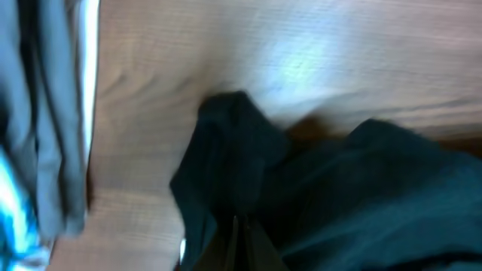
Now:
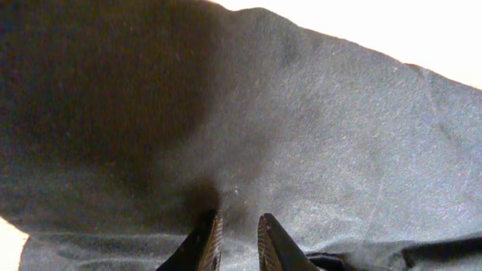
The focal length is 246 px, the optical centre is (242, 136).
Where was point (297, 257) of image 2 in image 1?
on the gripper
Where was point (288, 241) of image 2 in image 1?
on the gripper
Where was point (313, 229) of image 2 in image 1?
out of view
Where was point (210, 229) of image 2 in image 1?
on the gripper
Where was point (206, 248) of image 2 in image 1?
on the gripper
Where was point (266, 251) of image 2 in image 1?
on the gripper
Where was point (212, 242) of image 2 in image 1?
on the gripper
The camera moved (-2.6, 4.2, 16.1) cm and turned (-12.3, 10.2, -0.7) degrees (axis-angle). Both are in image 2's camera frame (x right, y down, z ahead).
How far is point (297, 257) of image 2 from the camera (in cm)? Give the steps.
Match in image 1: it moves with the camera, so can't triangulate
Depth ≈ 6.0 cm
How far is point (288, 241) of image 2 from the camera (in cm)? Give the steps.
Match in image 1: it moves with the camera, so can't triangulate
Depth ≈ 6.9 cm
